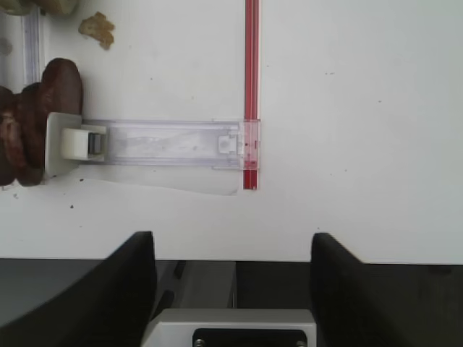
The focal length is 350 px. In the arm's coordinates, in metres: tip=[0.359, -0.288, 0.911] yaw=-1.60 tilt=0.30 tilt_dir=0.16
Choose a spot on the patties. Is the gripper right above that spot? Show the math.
Patties: at (30, 123)
Where the gripper would land: (242, 188)
Gap right in the image ≈ -0.128 m
Gap up in the image ≈ 0.047 m
Image right, in the arm's axes = (cos(yaw), sin(yaw)) = (cos(-1.60), sin(-1.60)) = (-0.029, -1.000)
Image up, in the arm's axes = (-sin(yaw), cos(yaw)) = (1.000, -0.029)
Move = gap right × image right + gap up × image up = -0.128 × (-0.029, -1.000) + 0.047 × (1.000, -0.029) = (0.051, 0.127) m
Target = tip + move = (0.359, -0.288) + (0.051, 0.127) = (0.410, -0.161) m
Length of the move = √(0.051² + 0.127²) = 0.137 m
Lined up (within 0.02 m)? 0.137 ≥ 0.02, so no
